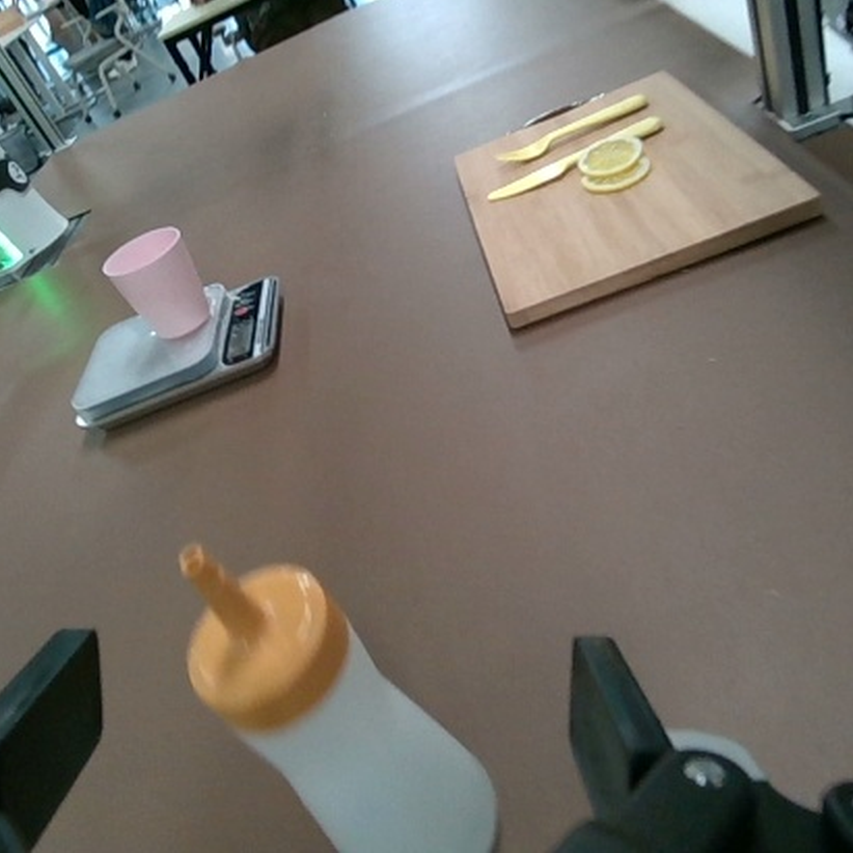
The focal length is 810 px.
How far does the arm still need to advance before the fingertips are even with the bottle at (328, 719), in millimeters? 91
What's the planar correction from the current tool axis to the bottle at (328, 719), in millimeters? 10 left and 69 down
